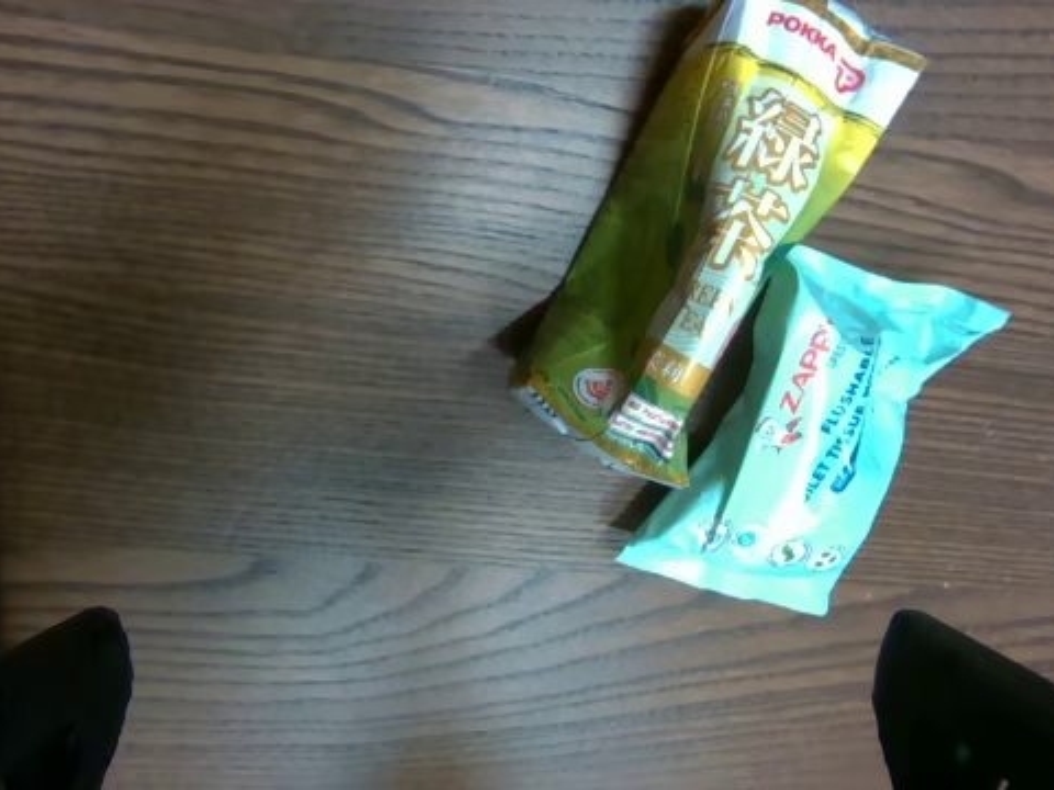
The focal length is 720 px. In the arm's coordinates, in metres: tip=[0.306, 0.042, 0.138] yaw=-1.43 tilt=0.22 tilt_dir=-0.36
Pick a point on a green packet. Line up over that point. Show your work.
Green packet: at (719, 242)
Spot straight below the gripper: (441, 382)
Offset right in the image ≈ 0.065 m
Offset up in the image ≈ 0.048 m
Image right, in the arm's axes = (cos(yaw), sin(yaw)) = (cos(-1.43), sin(-1.43)) = (0.140, -0.990)
Image up, in the arm's axes = (-sin(yaw), cos(yaw)) = (0.990, 0.140)
Move = offset right * image right + offset up * image up = 0.065 * (0.140, -0.990) + 0.048 * (0.990, 0.140) = (0.057, -0.058) m
Target = tip + move = (0.306, 0.042) + (0.057, -0.058) = (0.363, -0.016) m
Distance to move = sqrt(0.057^2 + (-0.058)^2) = 0.081 m
Lined up before the move (within 0.02 m)? 0.081 >= 0.02, so no
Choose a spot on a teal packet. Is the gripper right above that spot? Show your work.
Teal packet: at (806, 448)
Spot straight below the gripper: (441, 382)
Offset right in the image ≈ 0.111 m
Offset up in the image ≈ -0.015 m
Image right, in the arm's axes = (cos(yaw), sin(yaw)) = (cos(-1.43), sin(-1.43)) = (0.140, -0.990)
Image up, in the arm's axes = (-sin(yaw), cos(yaw)) = (0.990, 0.140)
Move = offset right * image right + offset up * image up = 0.111 * (0.140, -0.990) + (-0.015) * (0.990, 0.140) = (0.001, -0.112) m
Target = tip + move = (0.306, 0.042) + (0.001, -0.112) = (0.307, -0.070) m
Distance to move = sqrt(0.001^2 + (-0.112)^2) = 0.112 m
Lined up (within 0.02 m)? 0.112 >= 0.02, so no
